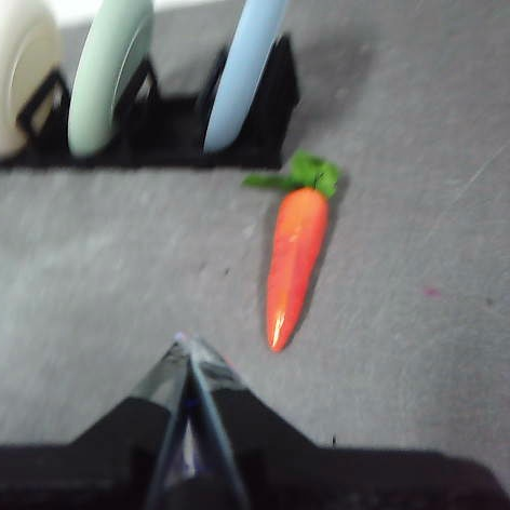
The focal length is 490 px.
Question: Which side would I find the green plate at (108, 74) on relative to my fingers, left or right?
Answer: Left.

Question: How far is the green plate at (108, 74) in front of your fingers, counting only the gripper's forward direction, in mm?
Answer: Approximately 350 mm.

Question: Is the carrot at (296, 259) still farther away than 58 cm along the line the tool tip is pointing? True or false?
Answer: False.

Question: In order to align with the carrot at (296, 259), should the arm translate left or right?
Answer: Right.

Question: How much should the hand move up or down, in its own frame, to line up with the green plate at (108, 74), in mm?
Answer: Up by 68 mm.

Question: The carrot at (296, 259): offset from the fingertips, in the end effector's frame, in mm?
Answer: Right by 83 mm, down by 66 mm, forward by 236 mm.

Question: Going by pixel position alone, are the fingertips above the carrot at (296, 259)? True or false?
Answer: False.

